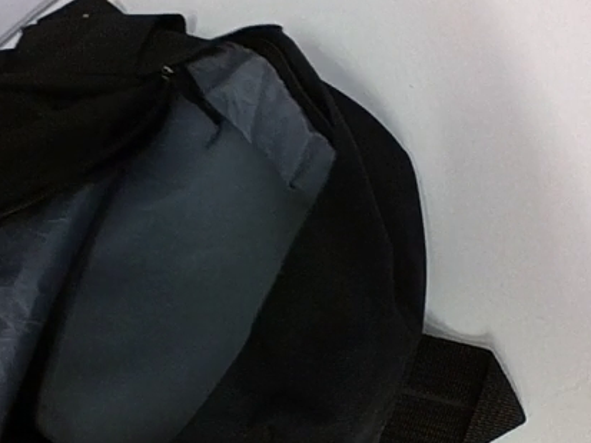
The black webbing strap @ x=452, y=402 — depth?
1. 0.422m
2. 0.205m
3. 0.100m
2

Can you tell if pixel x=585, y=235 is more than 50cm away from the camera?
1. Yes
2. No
2

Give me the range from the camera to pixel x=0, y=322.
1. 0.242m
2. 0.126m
1

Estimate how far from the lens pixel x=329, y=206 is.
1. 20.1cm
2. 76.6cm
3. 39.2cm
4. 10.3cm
1

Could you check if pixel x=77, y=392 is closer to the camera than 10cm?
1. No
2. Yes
1

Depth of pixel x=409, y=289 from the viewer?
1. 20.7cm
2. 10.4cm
1

